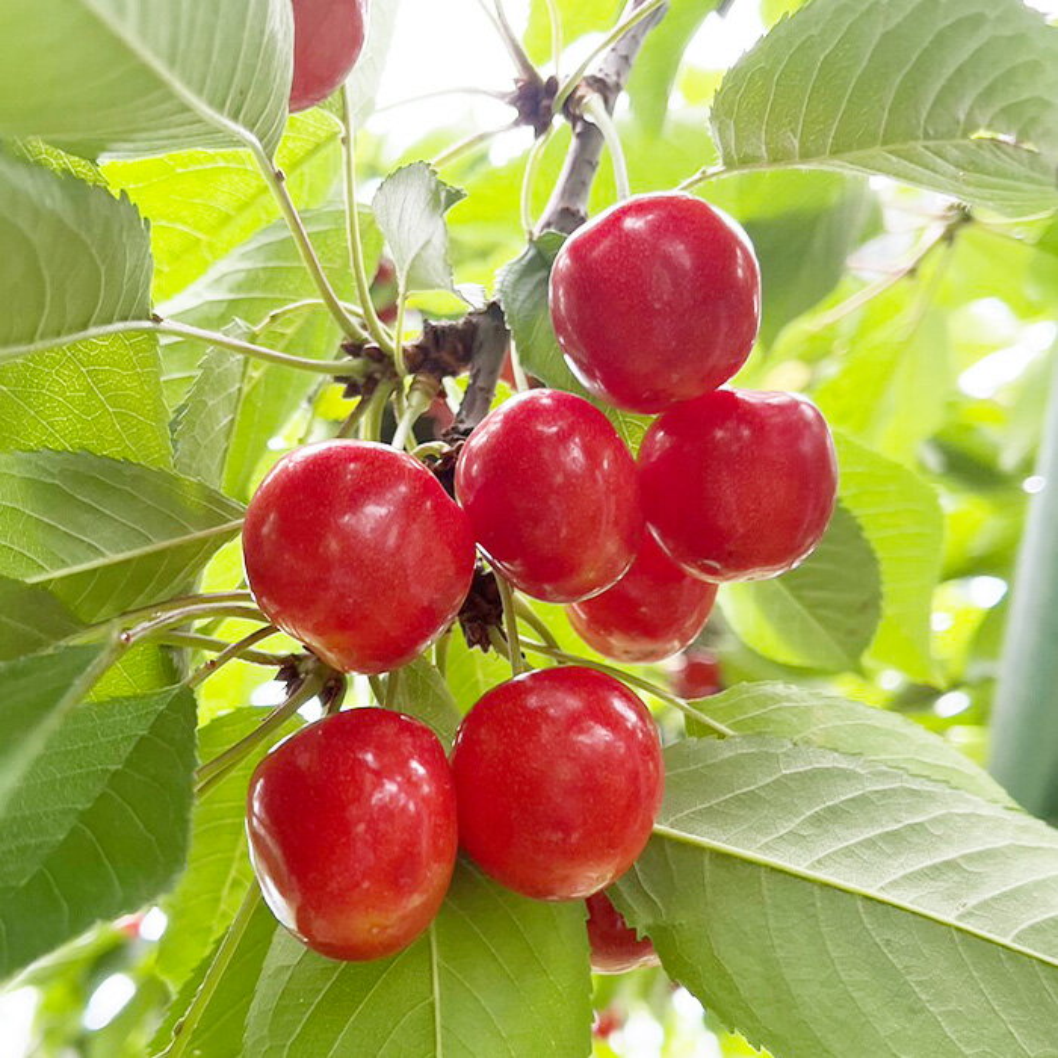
1. which of the green cherry stem located at (x=634, y=682) and the cherry located at (x=355, y=833) does the camera see from farther away
green cherry stem
2. how wide would u say the cherry located at (x=355, y=833) is
(in cm) Number only.
2.2
3. Tell me how long the cluster of cherries located at (x=546, y=544) is, end to end. (in cm) Number only.
7.7
4. Which would the camera see as farther away: the cluster of cherries located at (x=546, y=544) or the green leaf located at (x=850, y=732)?
green leaf
